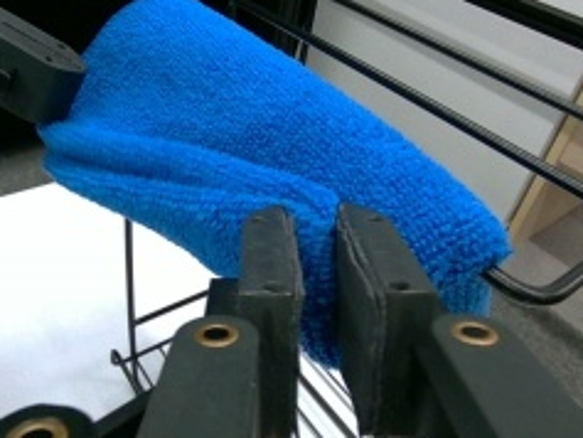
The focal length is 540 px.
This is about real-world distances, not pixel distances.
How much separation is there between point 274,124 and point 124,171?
4.6 centimetres

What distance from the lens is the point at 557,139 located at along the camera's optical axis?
4.340ft

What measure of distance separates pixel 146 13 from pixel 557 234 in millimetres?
1710

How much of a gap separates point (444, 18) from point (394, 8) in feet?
0.541

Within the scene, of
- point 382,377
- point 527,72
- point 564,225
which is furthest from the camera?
point 564,225

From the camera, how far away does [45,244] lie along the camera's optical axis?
46.3 cm

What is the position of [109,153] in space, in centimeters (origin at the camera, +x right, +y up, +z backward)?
(-5.3, 1.9, -15.2)

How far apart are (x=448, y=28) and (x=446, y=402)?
1502mm

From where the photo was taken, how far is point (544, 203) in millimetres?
1503

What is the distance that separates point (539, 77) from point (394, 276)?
1378 millimetres

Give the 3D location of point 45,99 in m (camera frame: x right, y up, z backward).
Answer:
(-0.080, 0.039, -0.169)

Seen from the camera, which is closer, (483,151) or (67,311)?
(67,311)

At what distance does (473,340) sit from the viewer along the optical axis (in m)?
0.067

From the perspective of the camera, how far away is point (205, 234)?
0.126 m

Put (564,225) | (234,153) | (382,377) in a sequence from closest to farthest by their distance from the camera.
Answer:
(382,377), (234,153), (564,225)

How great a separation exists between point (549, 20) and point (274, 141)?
97.9cm

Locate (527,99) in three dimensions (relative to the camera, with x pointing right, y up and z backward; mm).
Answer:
(570, 290, -1319)

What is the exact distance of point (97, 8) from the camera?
4.372 ft

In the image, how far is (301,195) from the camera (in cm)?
11.5

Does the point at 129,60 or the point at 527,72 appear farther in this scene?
the point at 527,72

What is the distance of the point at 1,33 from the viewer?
0.522 feet

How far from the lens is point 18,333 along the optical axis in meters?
0.389

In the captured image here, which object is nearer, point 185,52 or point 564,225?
point 185,52
